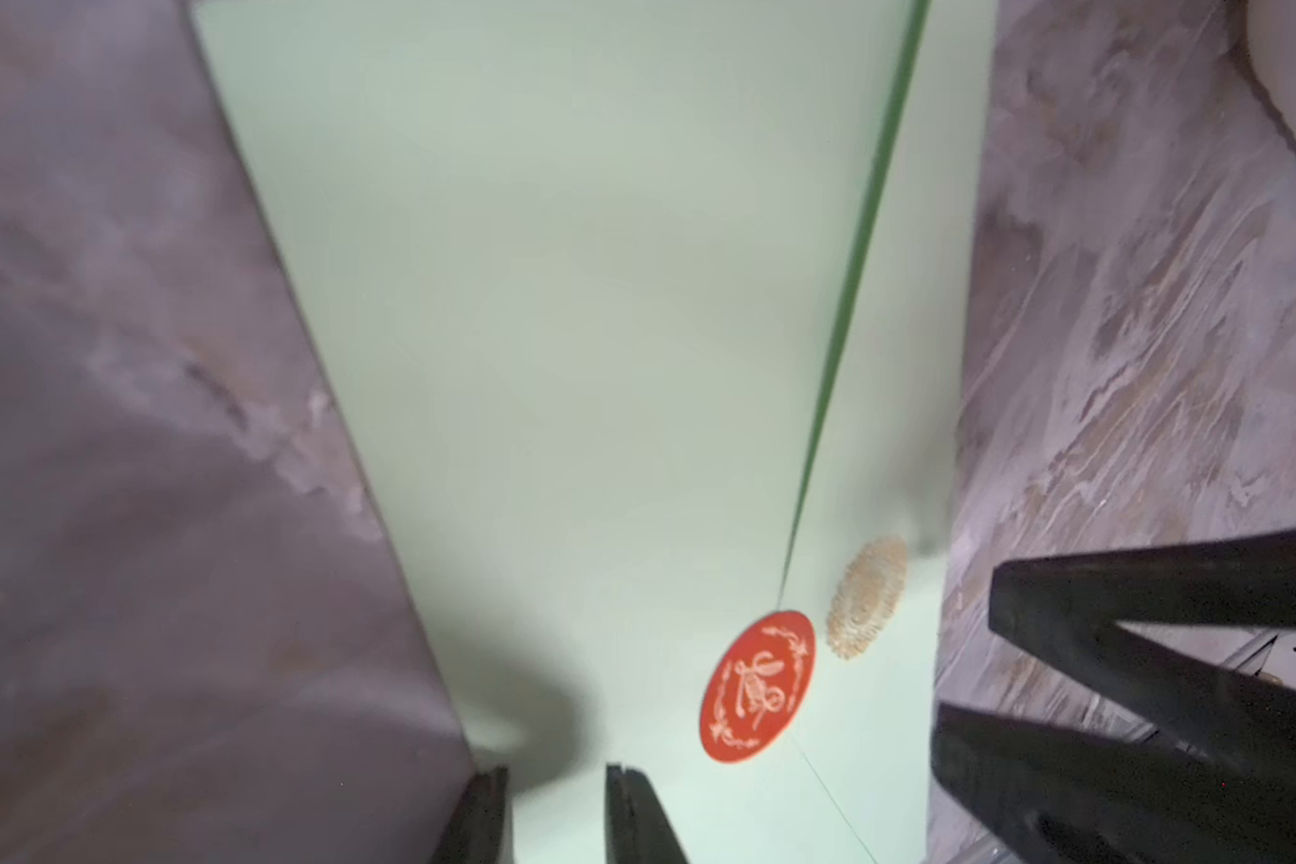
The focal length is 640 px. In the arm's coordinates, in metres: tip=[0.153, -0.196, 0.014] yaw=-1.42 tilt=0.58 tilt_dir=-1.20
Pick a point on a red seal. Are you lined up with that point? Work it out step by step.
Red seal: pixel (757, 682)
Where the gripper would land: (544, 773)
Error right in the image ≈ 0.049 m
Error up in the image ≈ -0.004 m
Image right, in the arm's axes = (cos(yaw), sin(yaw)) = (cos(-1.42), sin(-1.42)) = (0.150, -0.989)
Image up, in the arm's axes = (-sin(yaw), cos(yaw)) = (0.989, 0.150)
Move = error right × image right + error up × image up = 0.049 × (0.150, -0.989) + (-0.004) × (0.989, 0.150) = (0.003, -0.049) m
Target = tip + move = (0.153, -0.196) + (0.003, -0.049) = (0.156, -0.245) m
Length of the move = √(0.003² + (-0.049)²) = 0.049 m
Lined up (within 0.02 m)? 0.049 ≥ 0.02, so no
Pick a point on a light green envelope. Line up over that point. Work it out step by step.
Light green envelope: pixel (562, 140)
Where the gripper would land: (544, 773)
Error right in the image ≈ 0.003 m
Error up in the image ≈ 0.085 m
Image right, in the arm's axes = (cos(yaw), sin(yaw)) = (cos(-1.42), sin(-1.42)) = (0.150, -0.989)
Image up, in the arm's axes = (-sin(yaw), cos(yaw)) = (0.989, 0.150)
Move = error right × image right + error up × image up = 0.003 × (0.150, -0.989) + 0.085 × (0.989, 0.150) = (0.085, 0.010) m
Target = tip + move = (0.153, -0.196) + (0.085, 0.010) = (0.238, -0.186) m
Length of the move = √(0.085² + 0.010²) = 0.086 m
Lined up before the move (within 0.02 m)? 0.086 ≥ 0.02, so no
